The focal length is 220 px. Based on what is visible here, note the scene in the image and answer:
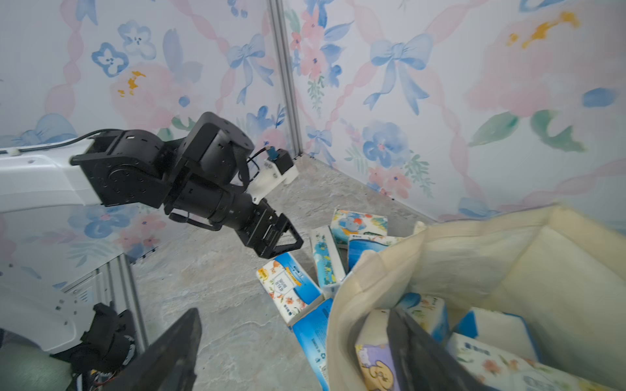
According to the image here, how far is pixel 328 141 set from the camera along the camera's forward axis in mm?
821

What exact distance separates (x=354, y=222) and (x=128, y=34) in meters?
0.682

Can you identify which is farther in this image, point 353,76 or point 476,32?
point 353,76

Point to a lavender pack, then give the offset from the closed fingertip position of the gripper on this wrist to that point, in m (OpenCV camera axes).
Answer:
(375, 369), offset (0.082, 0.124, 0.140)

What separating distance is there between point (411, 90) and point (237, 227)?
491 mm

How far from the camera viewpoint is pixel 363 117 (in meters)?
0.655

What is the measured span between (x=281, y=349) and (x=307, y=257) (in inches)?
8.21

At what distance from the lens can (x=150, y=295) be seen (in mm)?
577

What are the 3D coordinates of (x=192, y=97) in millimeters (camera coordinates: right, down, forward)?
(-312, -270, 645)

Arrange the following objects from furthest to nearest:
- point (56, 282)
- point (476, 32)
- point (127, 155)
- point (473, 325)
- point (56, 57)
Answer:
point (56, 282), point (56, 57), point (476, 32), point (473, 325), point (127, 155)

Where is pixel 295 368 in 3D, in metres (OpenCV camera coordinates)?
(-0.007, 0.311, 0.424)

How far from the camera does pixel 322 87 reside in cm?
71.9

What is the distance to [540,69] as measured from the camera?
0.354m

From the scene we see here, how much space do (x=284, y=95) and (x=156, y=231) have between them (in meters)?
0.640

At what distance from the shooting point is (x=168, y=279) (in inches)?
23.82

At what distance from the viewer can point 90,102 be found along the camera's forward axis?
506 millimetres

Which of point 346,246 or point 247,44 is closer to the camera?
point 346,246

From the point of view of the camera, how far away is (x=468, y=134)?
471mm
